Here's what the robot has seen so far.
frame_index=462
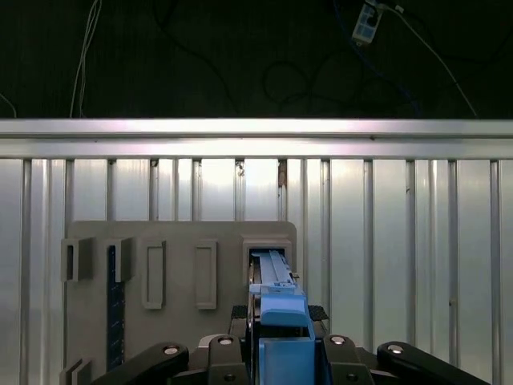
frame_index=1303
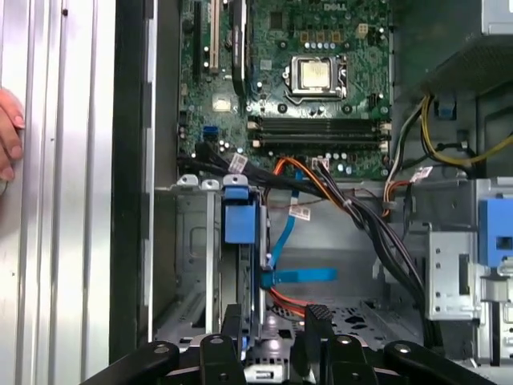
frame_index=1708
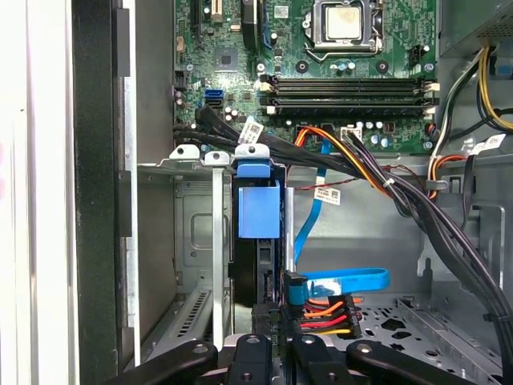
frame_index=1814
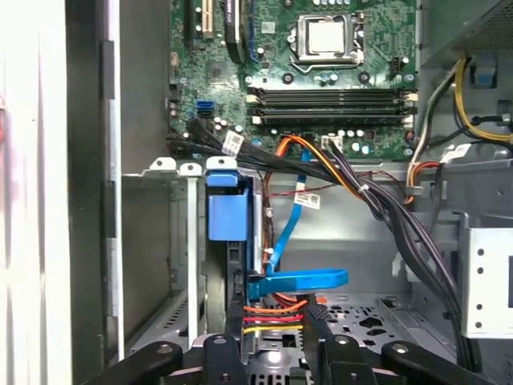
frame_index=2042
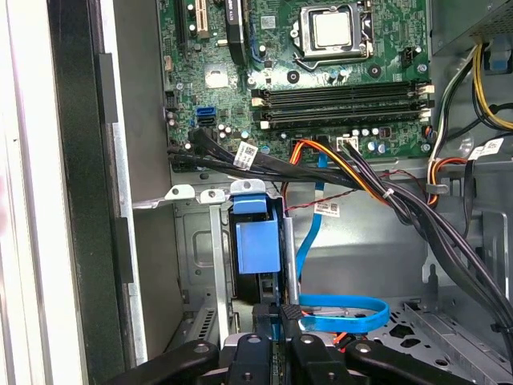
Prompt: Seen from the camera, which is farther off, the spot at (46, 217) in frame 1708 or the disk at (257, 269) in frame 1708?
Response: The spot at (46, 217) in frame 1708

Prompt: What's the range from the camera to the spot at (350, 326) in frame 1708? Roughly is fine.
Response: 17 centimeters

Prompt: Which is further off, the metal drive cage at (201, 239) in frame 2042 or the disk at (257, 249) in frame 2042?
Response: The metal drive cage

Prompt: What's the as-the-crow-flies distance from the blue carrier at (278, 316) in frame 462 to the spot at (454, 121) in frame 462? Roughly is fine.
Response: 27 centimeters

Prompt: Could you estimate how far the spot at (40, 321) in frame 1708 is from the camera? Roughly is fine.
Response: 33 centimeters

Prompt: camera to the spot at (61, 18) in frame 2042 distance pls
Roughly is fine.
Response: 14 centimeters

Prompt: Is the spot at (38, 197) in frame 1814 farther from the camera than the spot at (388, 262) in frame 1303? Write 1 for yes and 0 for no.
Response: 1

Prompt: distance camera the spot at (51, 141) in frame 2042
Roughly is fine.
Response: 32 centimeters

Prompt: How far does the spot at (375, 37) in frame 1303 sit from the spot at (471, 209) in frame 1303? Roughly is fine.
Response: 25 centimeters

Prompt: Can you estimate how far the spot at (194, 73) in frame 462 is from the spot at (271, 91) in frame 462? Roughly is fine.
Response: 28 centimeters

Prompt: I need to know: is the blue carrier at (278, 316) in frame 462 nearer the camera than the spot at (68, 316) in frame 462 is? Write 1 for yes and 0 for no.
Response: 1

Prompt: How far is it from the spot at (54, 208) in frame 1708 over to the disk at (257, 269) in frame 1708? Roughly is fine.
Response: 26 centimeters

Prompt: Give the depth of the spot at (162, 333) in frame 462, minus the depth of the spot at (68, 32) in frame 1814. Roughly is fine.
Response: 11 centimeters

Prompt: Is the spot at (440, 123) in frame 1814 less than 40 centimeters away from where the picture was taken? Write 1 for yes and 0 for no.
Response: 1

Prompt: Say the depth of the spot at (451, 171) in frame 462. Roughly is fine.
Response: 30 centimeters

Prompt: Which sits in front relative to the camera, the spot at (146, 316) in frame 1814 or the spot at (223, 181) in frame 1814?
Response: The spot at (223, 181) in frame 1814

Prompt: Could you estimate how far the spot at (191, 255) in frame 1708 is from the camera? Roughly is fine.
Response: 32 centimeters

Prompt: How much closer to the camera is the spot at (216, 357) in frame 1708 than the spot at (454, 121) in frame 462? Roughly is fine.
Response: 20 centimeters

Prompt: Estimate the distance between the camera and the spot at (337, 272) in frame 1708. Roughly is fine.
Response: 18 centimeters

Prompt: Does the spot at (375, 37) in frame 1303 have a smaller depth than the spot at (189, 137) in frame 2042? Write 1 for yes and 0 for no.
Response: 0

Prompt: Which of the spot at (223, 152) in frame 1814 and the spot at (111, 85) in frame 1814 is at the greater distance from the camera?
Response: The spot at (223, 152) in frame 1814

